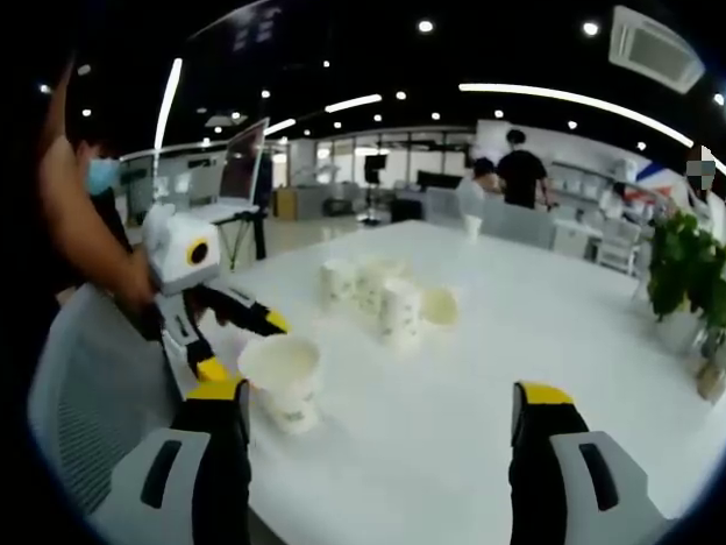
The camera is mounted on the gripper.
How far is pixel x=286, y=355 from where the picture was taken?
Approximately 20.9 cm

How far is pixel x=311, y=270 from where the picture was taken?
Approximately 59.4 cm

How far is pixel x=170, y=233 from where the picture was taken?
Approximately 18.2 cm

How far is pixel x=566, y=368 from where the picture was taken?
Approximately 25.9 cm

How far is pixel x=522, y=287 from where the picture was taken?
Approximately 52.9 cm

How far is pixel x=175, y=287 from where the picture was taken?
Approximately 19.7 cm

